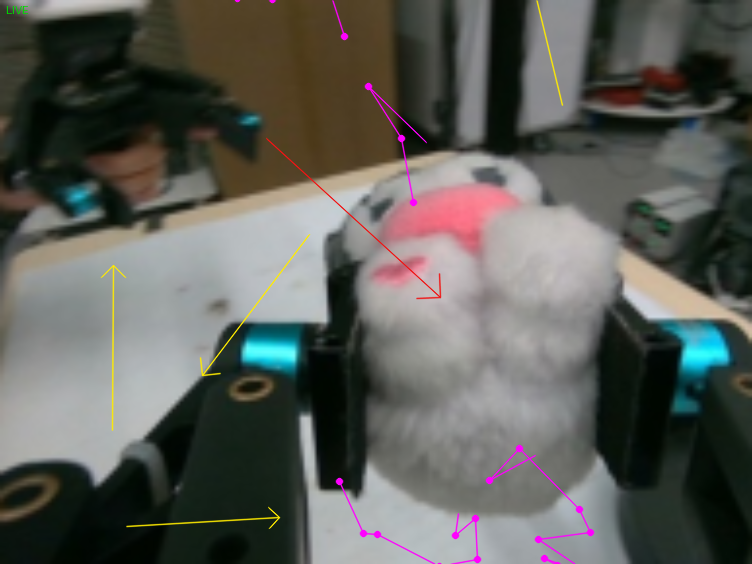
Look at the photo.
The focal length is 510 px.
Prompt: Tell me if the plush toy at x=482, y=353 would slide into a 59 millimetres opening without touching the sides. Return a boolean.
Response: True

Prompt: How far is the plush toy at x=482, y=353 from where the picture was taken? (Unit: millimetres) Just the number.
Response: 81

